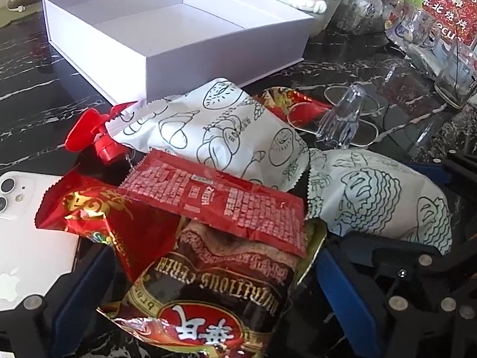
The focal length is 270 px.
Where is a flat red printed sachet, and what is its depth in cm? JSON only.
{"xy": [216, 198], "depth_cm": 10.5}
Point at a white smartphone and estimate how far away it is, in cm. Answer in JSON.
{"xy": [2, 260], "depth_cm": 10.5}
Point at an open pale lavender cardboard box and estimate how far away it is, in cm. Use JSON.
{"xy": [180, 29], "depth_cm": 30.3}
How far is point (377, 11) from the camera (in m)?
0.395
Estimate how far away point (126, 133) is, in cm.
13.4
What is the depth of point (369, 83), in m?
0.305
